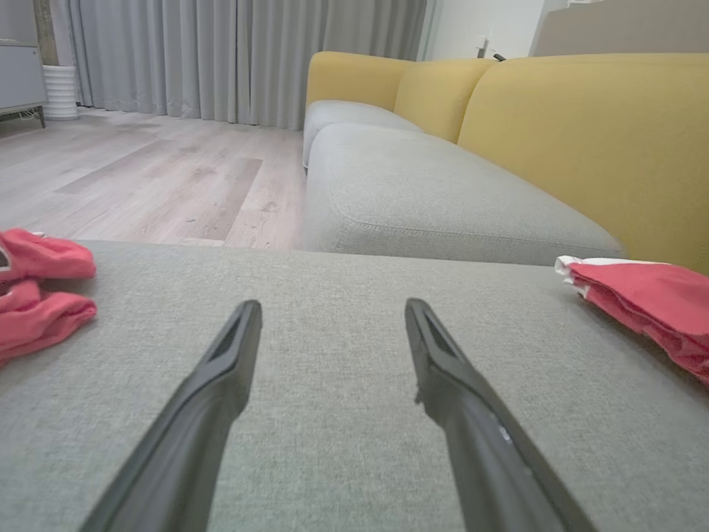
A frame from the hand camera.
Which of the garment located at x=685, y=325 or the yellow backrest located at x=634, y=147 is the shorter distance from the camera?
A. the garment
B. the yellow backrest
A.
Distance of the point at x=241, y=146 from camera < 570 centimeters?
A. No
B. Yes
B.
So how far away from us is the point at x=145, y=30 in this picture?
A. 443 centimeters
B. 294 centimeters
B.
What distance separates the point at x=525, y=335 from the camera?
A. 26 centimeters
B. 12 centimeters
A.
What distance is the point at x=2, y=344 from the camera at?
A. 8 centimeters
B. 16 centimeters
B.
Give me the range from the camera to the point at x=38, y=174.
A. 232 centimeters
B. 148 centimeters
B.
